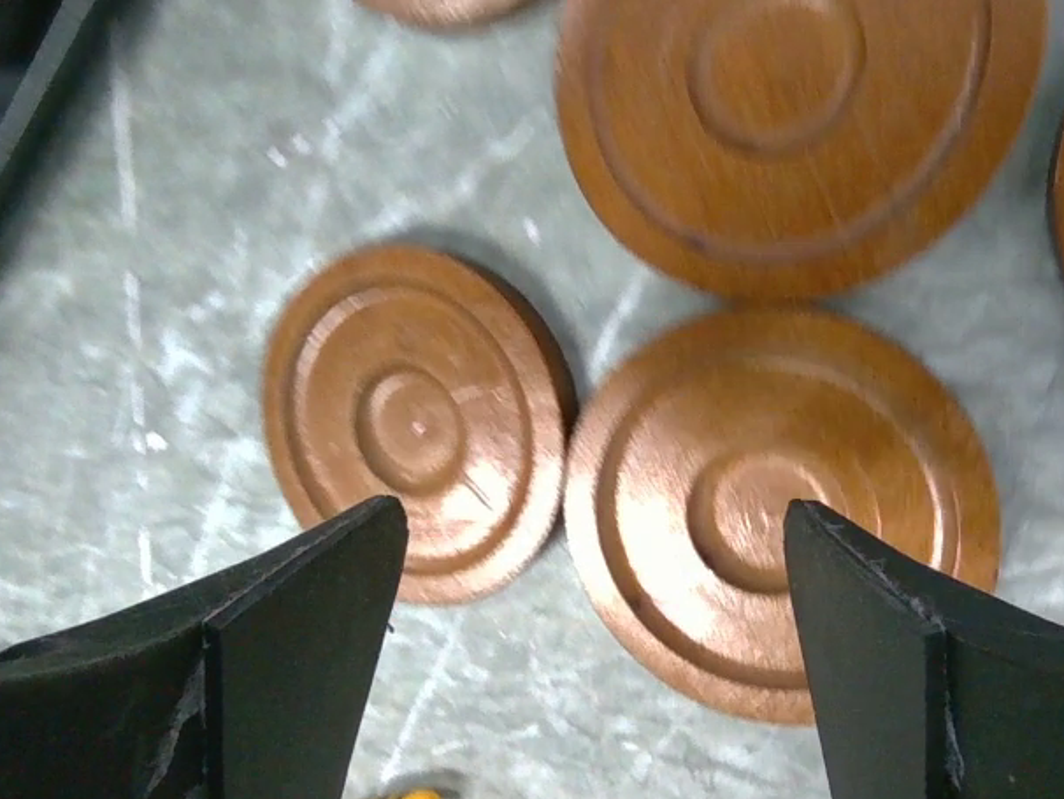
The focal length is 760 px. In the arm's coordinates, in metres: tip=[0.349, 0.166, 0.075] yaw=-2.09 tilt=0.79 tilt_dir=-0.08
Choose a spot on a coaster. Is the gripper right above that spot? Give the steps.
Coaster: at (771, 408)
Going straight down, the gripper lands at: (685, 456)
Gap right in the picture ≈ 0.022 m
Gap up in the picture ≈ 0.014 m
Picture right, in the arm's axes = (cos(yaw), sin(yaw)) = (cos(-2.09), sin(-2.09)) = (-0.496, -0.868)
Picture up, in the arm's axes = (-sin(yaw), cos(yaw)) = (0.868, -0.496)
Move = gap right × picture right + gap up × picture up = 0.022 × (-0.496, -0.868) + 0.014 × (0.868, -0.496) = (0.001, -0.026) m
New position = tip + move = (0.349, 0.166) + (0.001, -0.026) = (0.350, 0.140) m
Length of the move = √(0.001² + (-0.026)²) = 0.026 m
Lined up (within 0.02 m)? 0.026 ≥ 0.02, so no
